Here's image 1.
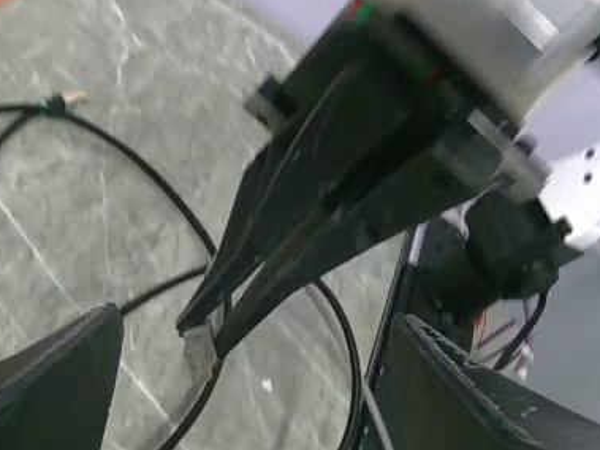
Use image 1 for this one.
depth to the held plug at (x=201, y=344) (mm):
224
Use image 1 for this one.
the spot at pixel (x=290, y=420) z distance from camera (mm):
442
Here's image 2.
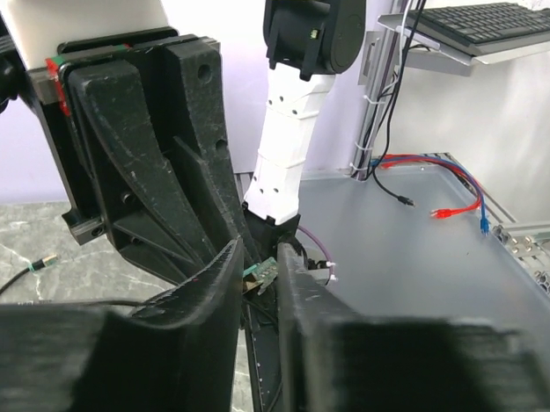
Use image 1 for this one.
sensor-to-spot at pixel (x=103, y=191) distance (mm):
473
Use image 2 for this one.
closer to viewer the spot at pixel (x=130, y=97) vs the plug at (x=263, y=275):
spot at pixel (x=130, y=97)
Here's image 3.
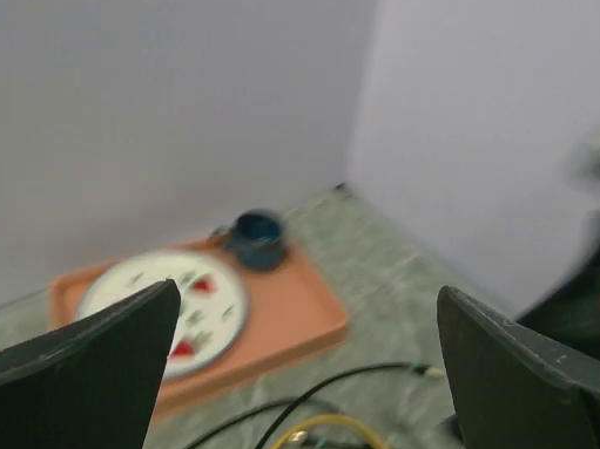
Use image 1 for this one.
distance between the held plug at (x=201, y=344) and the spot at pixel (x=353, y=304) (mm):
329
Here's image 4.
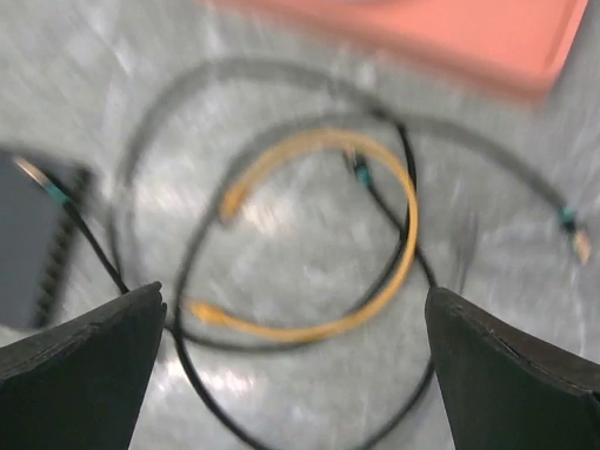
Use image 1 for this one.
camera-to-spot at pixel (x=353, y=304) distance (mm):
541
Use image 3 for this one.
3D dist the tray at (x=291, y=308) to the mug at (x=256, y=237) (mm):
124
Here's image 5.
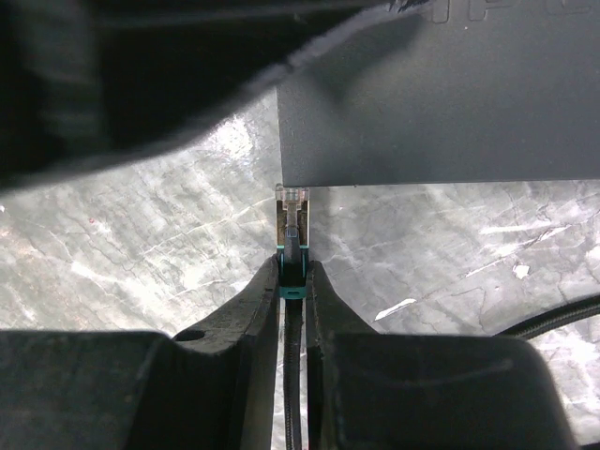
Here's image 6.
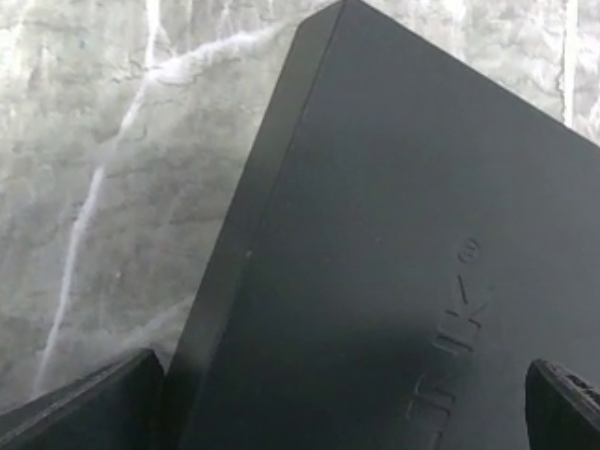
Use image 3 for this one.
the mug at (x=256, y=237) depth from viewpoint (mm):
698
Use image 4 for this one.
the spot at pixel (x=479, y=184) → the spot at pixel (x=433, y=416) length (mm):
196
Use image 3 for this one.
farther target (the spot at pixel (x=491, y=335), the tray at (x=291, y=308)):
tray at (x=291, y=308)
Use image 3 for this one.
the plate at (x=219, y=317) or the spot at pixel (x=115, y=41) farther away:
plate at (x=219, y=317)
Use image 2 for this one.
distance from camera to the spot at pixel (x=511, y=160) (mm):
1024
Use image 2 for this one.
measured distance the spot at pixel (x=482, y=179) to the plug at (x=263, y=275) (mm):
1115
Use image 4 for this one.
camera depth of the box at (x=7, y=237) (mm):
419
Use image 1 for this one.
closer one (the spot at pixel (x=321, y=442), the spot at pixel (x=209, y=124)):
spot at pixel (x=321, y=442)
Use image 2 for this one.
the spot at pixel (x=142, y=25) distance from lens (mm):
140
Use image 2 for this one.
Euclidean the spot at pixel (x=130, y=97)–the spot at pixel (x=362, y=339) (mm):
117
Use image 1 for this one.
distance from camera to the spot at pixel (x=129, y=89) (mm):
549
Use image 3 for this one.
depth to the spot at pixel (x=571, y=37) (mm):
518
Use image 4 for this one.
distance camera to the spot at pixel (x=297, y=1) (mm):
393
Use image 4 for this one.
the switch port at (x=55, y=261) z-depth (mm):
424
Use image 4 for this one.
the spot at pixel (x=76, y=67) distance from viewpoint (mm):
458
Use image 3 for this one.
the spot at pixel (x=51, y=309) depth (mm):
572
